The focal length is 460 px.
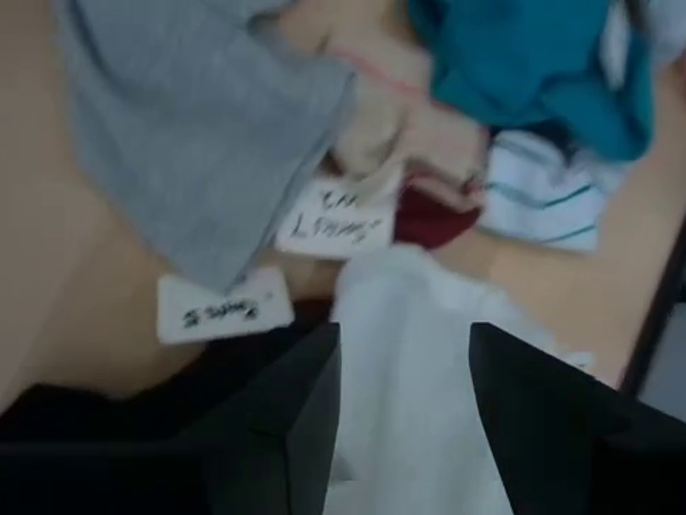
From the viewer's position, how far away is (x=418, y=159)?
0.215 m

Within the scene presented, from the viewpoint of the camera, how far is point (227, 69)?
0.586 feet

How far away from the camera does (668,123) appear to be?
28.6 cm

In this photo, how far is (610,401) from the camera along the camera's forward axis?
65 mm

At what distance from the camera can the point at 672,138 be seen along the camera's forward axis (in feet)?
0.945

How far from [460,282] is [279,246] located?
0.093 metres

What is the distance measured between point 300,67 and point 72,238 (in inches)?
4.47

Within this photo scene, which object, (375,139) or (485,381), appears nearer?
(485,381)

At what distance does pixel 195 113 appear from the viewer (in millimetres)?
177

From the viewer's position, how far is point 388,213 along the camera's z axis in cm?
21.2

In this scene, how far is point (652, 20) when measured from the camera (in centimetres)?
24.3

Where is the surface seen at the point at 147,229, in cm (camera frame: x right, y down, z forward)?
(-8.0, -1.1, 19.4)

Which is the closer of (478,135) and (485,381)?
(485,381)

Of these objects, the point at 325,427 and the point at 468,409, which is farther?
the point at 468,409

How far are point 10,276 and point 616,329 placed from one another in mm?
319

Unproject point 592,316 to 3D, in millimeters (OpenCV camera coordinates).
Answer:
(153, 36, 275)

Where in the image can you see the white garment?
(433, 309)
